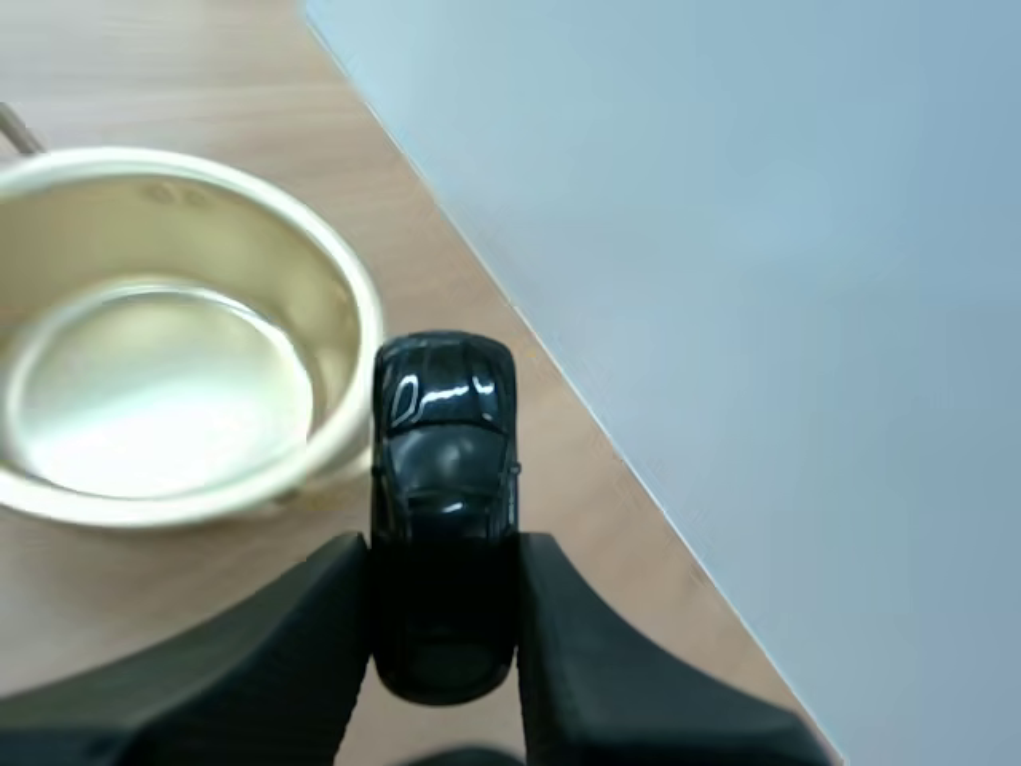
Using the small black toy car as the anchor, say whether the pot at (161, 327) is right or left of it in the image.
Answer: left
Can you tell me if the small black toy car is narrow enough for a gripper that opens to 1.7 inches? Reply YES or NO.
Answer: YES
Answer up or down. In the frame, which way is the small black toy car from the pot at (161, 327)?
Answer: down
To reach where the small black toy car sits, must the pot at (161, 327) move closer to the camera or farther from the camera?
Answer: closer
